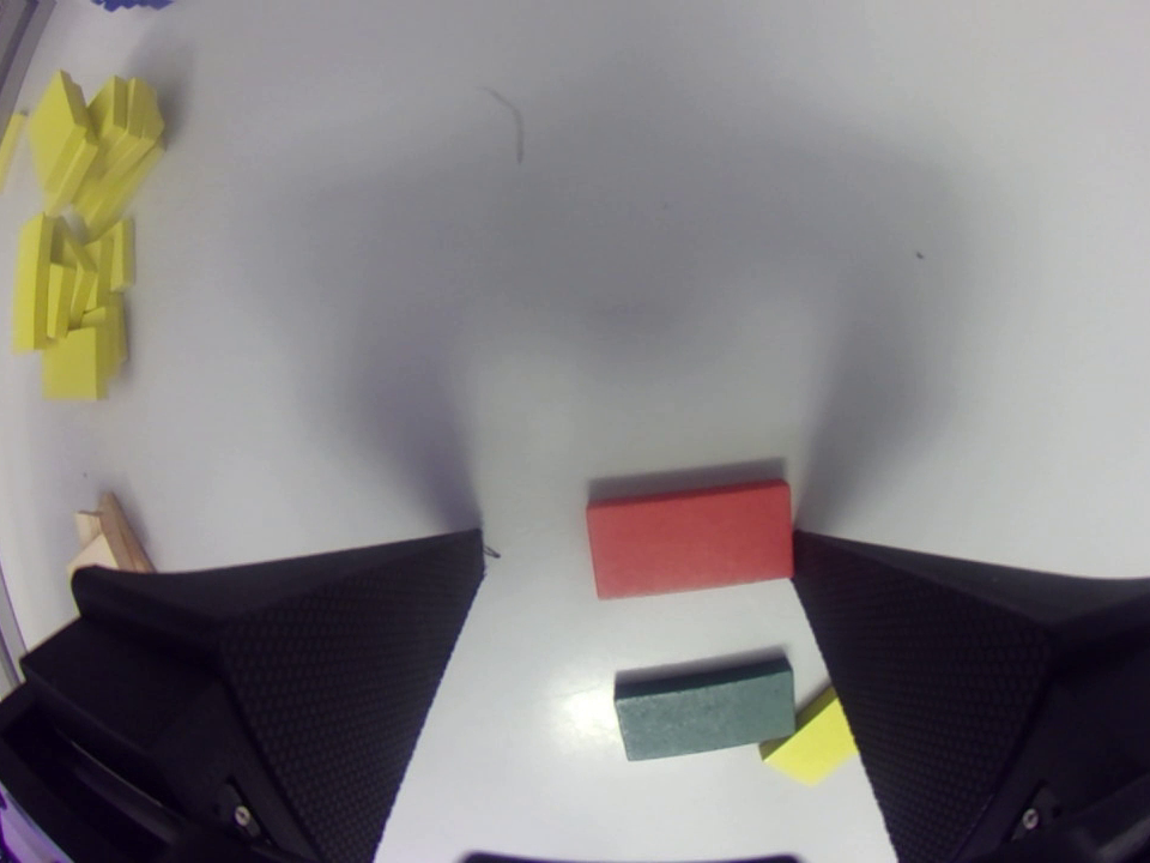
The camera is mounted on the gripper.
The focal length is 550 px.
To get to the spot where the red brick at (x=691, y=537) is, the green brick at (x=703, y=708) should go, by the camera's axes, 0.4cm to the left, 4.3cm up and 0.5cm back.
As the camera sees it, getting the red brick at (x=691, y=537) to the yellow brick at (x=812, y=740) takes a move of 3.2cm to the right, 5.6cm down and 0.7cm forward.
